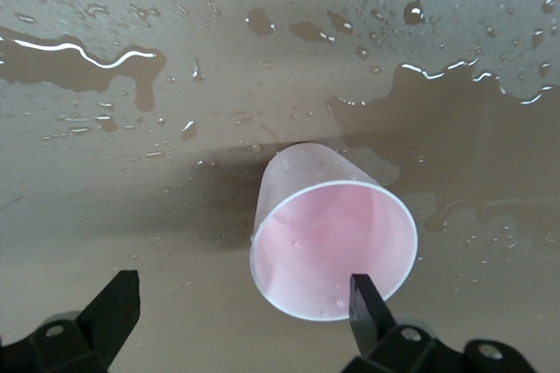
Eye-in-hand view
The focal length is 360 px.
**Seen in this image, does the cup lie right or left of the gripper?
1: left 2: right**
2: right

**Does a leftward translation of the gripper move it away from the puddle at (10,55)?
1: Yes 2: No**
2: No

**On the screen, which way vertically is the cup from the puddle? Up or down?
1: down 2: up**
1: down

